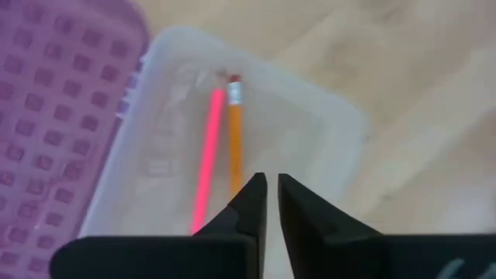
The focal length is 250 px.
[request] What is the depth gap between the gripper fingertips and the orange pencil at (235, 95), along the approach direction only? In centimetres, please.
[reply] around 7.0 cm
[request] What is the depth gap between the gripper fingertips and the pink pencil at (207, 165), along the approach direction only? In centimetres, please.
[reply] around 5.8 cm
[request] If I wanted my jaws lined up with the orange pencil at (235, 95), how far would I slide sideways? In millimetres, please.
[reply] 20 mm left
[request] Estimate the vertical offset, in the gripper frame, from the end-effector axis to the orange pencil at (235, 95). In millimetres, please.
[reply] 27 mm up
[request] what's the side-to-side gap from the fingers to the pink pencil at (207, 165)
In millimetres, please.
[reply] 39 mm left
